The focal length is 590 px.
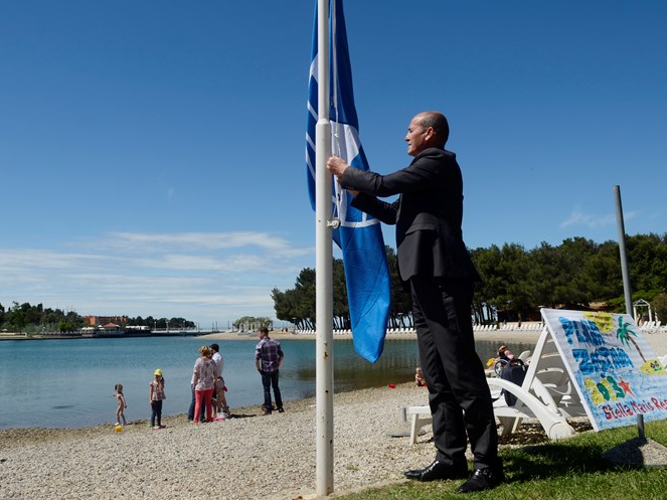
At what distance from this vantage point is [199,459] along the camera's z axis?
23.7 ft

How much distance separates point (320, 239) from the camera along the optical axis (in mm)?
3724

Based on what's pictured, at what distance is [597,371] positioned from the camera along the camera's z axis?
561 cm

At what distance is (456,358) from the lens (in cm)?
324

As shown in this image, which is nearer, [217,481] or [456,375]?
[456,375]

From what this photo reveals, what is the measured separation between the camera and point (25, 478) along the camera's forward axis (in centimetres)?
721

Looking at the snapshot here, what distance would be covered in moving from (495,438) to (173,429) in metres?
10.5

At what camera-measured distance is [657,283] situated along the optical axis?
64.3 meters

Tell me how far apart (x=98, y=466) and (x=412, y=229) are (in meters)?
6.10

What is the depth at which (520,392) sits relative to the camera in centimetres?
541

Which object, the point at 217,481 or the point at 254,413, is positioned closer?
the point at 217,481

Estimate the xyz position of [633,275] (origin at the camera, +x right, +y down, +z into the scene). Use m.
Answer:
(32.98, 2.77, 65.98)

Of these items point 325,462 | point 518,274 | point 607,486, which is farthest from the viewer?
point 518,274

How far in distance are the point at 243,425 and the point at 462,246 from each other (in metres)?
9.47

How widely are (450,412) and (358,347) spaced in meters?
0.85

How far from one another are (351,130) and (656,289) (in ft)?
225

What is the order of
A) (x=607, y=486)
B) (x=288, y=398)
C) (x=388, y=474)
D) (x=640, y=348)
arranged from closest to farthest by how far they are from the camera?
1. (x=607, y=486)
2. (x=388, y=474)
3. (x=640, y=348)
4. (x=288, y=398)

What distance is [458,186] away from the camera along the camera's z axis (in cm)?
351

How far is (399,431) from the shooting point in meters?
7.39

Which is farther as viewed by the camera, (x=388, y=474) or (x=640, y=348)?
(x=640, y=348)

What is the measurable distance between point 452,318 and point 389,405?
427 inches

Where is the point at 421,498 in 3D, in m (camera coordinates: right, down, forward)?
(0.47, 1.32, 3.17)

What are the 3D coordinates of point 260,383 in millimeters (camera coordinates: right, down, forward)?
(-3629, 6609, 29320)
